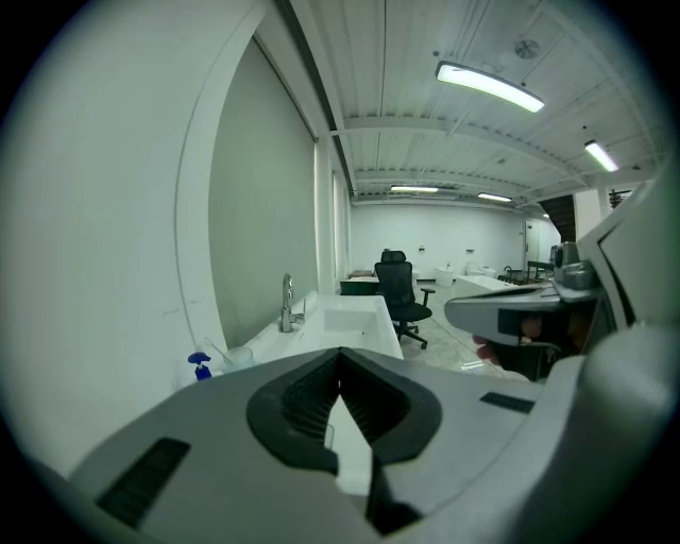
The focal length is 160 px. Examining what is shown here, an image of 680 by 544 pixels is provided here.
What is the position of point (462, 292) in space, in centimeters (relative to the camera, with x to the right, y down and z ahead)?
(218.3, 38.3, 238.7)

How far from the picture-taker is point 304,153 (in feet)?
4.56

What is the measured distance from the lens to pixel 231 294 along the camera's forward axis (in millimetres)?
627

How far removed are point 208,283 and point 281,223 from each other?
80.6cm

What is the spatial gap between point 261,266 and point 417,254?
451.7 cm

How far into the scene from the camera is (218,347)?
350mm

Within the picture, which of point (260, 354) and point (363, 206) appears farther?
point (363, 206)

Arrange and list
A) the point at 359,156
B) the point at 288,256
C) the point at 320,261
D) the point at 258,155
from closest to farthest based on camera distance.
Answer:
the point at 258,155 → the point at 288,256 → the point at 320,261 → the point at 359,156

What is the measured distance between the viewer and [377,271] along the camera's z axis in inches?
81.12

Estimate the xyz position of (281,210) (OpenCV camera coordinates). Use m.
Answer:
(-0.400, -0.420, 1.042)

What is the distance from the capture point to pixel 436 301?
3016 millimetres

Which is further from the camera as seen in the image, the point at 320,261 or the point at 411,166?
the point at 411,166

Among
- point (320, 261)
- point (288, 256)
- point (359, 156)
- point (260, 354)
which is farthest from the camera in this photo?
point (359, 156)

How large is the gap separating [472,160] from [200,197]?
402.4cm

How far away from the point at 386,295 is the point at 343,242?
4.220ft

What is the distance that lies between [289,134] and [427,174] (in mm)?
3254

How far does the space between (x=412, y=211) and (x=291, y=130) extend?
13.582 ft

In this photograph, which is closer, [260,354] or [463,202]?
[260,354]

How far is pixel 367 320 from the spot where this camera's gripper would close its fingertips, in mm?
796

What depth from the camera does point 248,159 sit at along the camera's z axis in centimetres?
66.0

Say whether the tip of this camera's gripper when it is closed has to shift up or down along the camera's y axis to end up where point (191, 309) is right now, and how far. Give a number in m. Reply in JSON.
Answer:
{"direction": "down", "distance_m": 0.036}

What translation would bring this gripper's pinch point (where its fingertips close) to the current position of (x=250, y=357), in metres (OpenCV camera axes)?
(-0.235, 0.170, 0.242)

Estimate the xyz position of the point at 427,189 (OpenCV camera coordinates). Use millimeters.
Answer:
(2093, -1914, 3236)

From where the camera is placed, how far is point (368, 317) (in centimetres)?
86.0

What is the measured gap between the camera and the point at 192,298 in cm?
29.3

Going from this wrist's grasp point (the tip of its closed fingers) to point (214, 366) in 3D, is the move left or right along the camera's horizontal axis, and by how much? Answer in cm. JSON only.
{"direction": "left", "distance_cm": 33.4}

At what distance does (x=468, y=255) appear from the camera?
4.14 metres
